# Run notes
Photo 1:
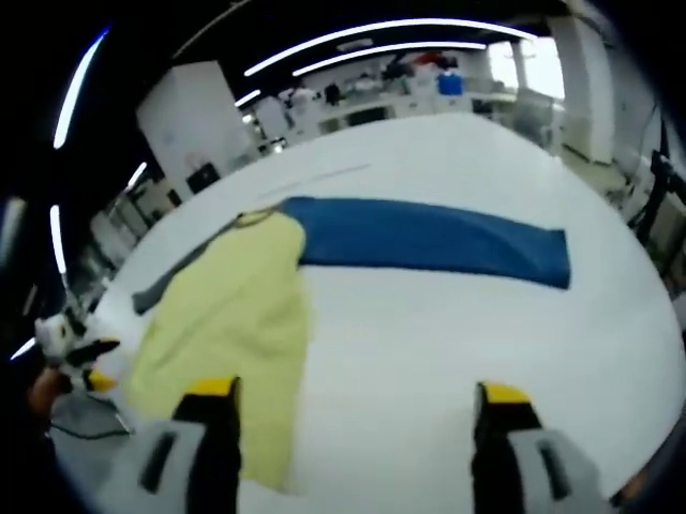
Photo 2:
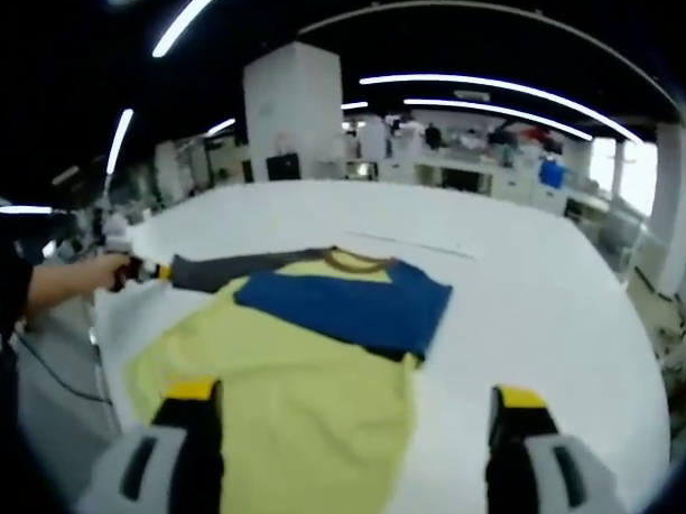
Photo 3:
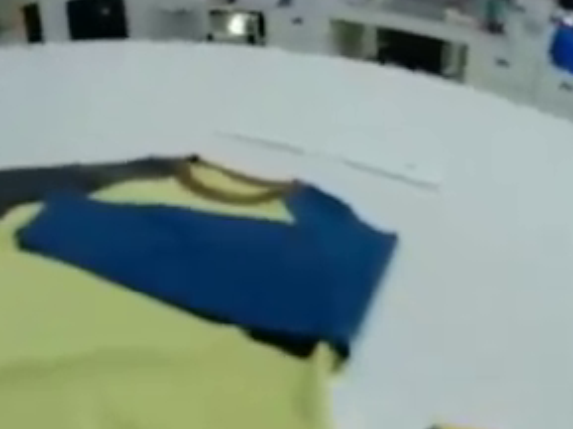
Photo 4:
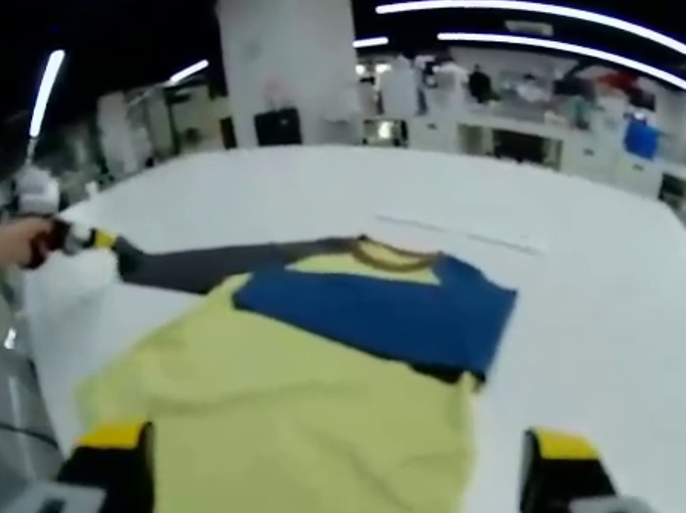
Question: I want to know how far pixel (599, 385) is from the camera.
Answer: That's 211 millimeters.

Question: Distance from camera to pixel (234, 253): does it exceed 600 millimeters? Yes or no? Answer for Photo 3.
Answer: No.

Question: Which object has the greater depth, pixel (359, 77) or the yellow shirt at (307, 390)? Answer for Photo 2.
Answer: Pixel (359, 77), I'd say.

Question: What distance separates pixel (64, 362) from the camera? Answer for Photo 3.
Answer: It's about 220 millimeters away.

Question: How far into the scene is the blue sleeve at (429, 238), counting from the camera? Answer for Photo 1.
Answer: The blue sleeve at (429, 238) sits about 227 millimeters away.

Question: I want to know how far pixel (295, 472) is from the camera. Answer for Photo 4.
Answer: It's roughly 188 millimeters from the lens.

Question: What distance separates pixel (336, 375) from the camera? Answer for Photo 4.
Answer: Estimated at 267 millimeters.

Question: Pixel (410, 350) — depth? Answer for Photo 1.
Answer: Around 156 millimeters.

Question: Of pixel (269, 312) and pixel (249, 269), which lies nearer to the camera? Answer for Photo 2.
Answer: Pixel (269, 312) sits closer.

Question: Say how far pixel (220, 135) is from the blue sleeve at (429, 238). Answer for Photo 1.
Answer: Somewhere around 3190 millimeters.

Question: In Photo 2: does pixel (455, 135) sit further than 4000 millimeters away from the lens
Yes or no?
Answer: Yes.

